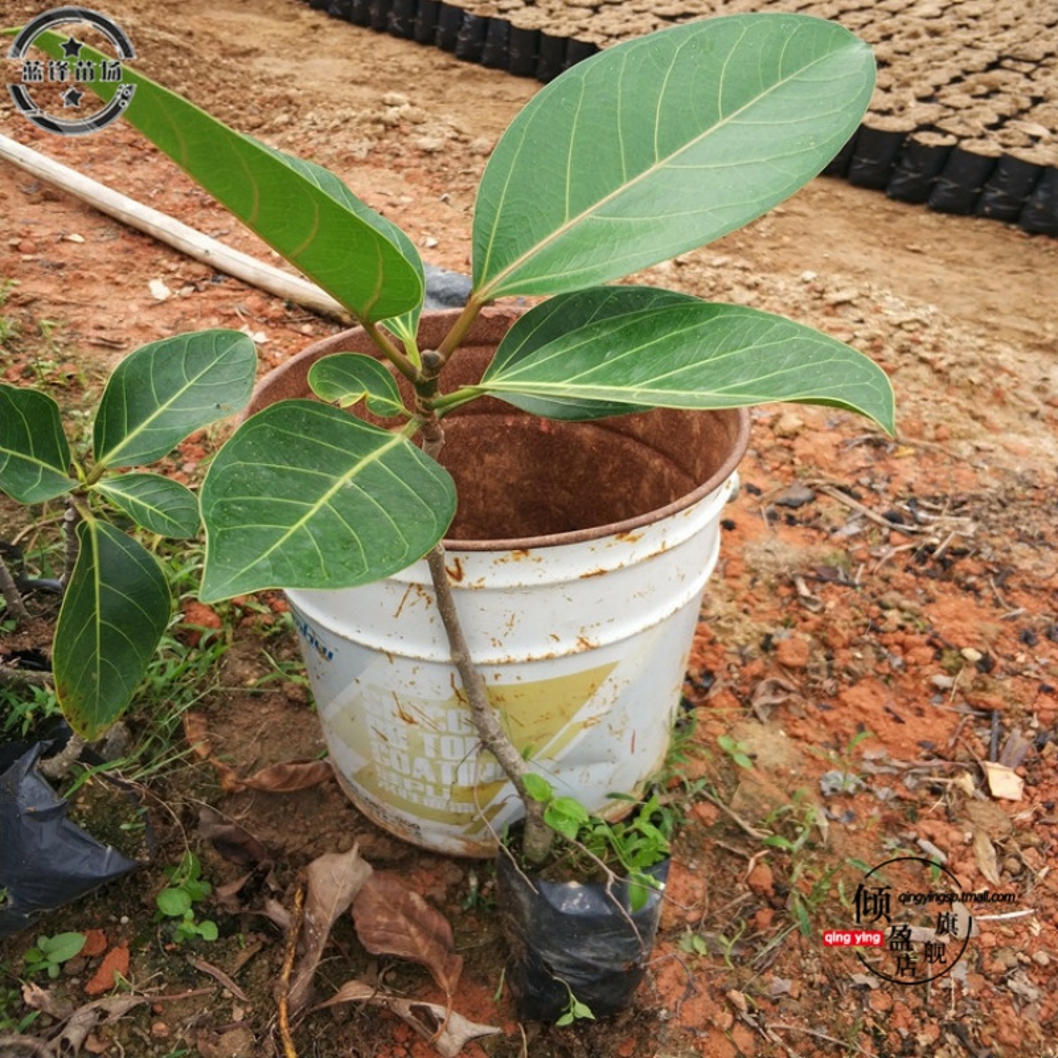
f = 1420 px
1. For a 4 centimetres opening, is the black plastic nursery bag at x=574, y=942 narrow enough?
No
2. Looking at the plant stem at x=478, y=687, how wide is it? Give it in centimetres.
1.1 centimetres
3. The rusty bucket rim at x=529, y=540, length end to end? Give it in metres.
0.264 metres
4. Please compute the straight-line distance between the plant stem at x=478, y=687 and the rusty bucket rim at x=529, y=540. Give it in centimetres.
10.7 centimetres
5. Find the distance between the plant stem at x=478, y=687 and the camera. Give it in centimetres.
84.0 centimetres
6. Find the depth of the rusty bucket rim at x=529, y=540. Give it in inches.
31.0 inches
